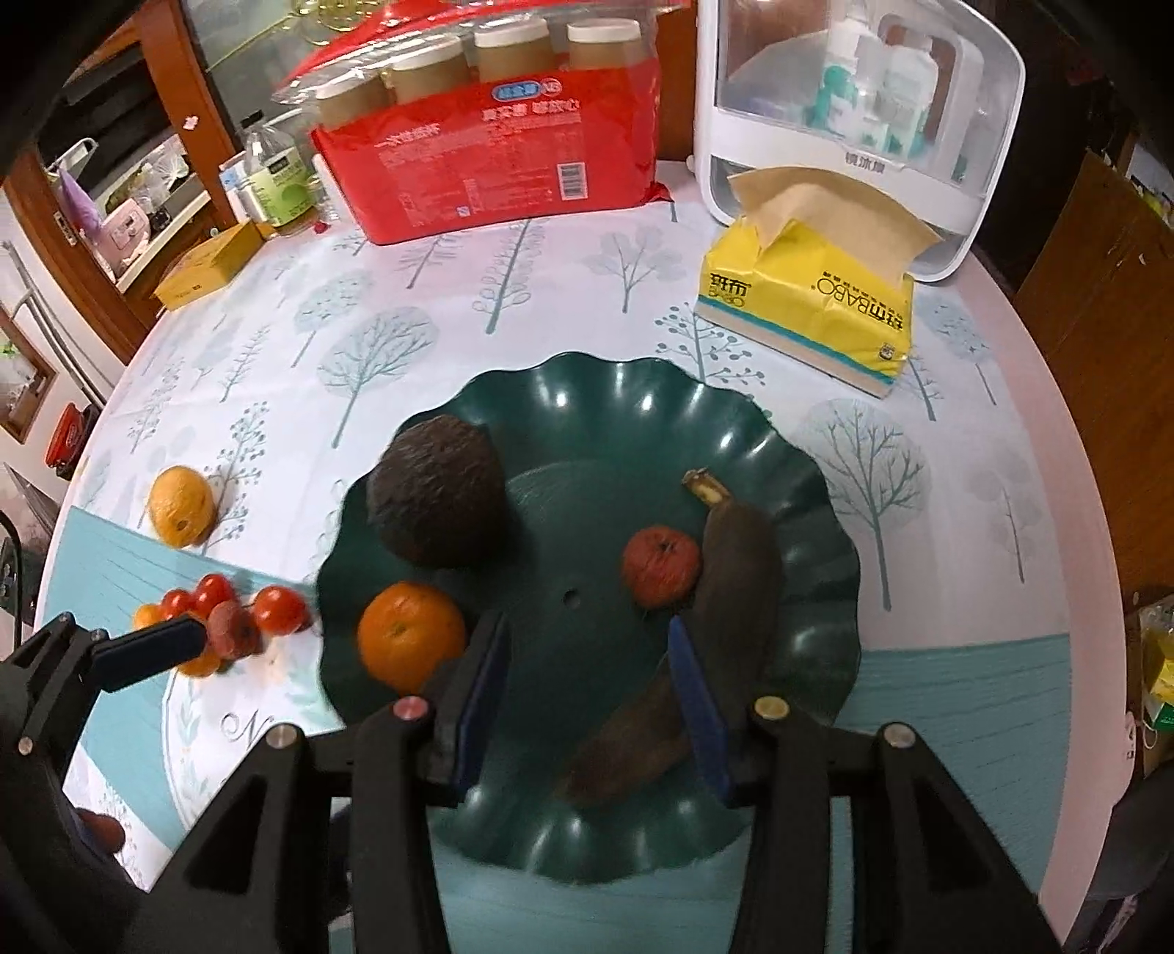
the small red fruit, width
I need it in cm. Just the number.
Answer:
3.1
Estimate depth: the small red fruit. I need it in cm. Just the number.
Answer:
16.5
